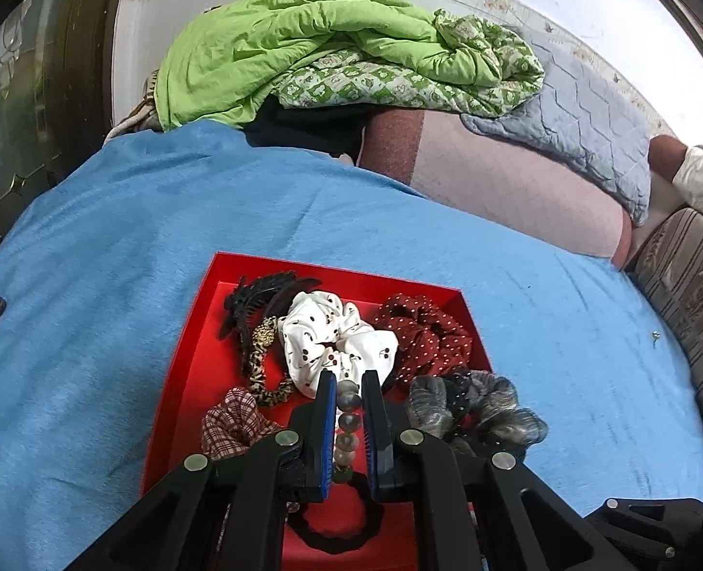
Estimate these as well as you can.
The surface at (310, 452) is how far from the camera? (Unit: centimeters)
The camera is separated from the surface at (310, 452) by 7.5 cm.

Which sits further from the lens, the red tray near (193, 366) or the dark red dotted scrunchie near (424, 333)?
In terms of distance to the camera, between the dark red dotted scrunchie near (424, 333) and the red tray near (193, 366) the larger belongs to the dark red dotted scrunchie.

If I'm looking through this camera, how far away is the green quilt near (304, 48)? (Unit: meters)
The distance between the lens and the green quilt near (304, 48) is 0.446 m.

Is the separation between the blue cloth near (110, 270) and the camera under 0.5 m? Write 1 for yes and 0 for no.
1

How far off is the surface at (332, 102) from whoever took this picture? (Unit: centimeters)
In camera coordinates, the surface at (332, 102) has a depth of 49.5 cm.

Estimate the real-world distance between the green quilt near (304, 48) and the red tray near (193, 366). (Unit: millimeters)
Straight-line distance, the green quilt near (304, 48) to the red tray near (193, 366): 594 mm.

